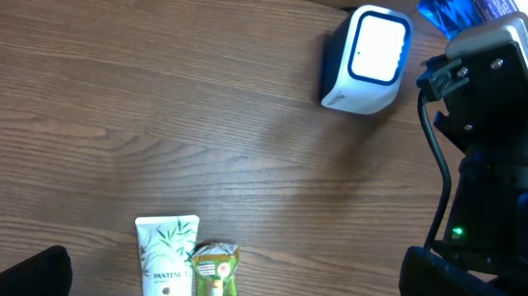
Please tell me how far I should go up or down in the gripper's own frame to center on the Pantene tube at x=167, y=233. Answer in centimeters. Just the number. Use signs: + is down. 18.1
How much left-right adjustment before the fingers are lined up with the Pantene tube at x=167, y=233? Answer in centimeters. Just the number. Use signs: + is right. -7.6
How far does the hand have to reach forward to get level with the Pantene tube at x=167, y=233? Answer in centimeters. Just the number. 22.6
